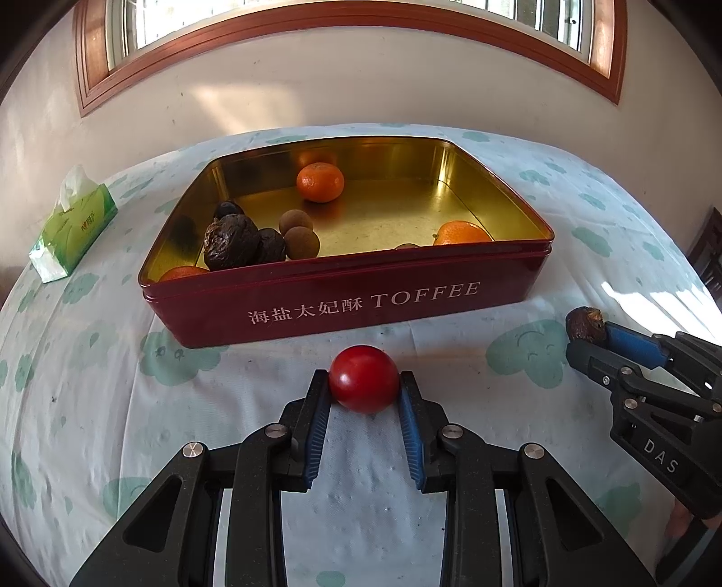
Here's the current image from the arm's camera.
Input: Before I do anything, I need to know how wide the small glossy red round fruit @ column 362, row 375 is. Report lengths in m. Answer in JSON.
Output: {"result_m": 0.028}
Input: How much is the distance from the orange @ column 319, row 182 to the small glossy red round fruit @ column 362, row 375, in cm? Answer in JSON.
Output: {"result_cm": 17.7}
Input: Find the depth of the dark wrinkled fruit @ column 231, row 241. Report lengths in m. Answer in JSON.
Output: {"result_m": 0.131}
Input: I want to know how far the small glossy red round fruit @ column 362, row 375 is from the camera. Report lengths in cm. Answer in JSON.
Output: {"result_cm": 10.3}
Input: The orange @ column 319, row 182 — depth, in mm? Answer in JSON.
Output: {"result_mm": 216}
